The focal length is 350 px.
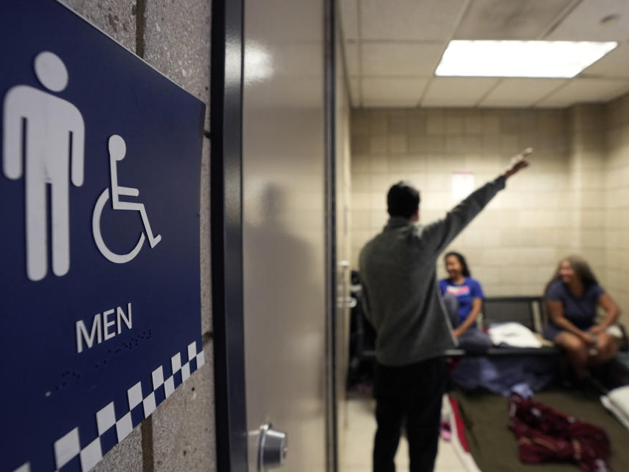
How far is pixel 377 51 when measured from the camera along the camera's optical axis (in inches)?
88.5

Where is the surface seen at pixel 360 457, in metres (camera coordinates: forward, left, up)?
(2.08, -0.27, -1.32)

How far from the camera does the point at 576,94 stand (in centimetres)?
299

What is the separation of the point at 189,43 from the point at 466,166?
3533mm

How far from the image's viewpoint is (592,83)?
8.92 feet

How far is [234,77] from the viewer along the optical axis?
34cm

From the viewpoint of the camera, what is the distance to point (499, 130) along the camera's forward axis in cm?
340

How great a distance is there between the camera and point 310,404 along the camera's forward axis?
33.2 inches

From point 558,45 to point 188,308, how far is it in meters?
2.78

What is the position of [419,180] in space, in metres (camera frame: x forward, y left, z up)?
(3.42, -1.04, 0.55)

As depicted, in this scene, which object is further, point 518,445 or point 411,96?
point 411,96

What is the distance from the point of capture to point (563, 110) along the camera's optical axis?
3.38 metres

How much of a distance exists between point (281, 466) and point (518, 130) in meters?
3.81

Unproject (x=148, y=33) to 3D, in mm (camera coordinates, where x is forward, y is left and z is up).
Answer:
(245, 113, 138)

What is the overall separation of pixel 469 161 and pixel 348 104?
4.48 ft

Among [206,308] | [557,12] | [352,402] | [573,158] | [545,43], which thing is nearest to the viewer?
[206,308]

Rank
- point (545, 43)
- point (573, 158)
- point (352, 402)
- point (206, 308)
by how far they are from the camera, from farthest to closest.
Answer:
point (573, 158)
point (352, 402)
point (545, 43)
point (206, 308)

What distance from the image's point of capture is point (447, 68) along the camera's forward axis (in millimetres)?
2524

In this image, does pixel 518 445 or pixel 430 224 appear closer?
pixel 430 224

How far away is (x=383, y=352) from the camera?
1.51 meters

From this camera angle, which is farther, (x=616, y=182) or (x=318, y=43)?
(x=616, y=182)

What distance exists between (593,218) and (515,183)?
2.55ft

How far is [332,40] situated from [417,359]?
4.43 ft
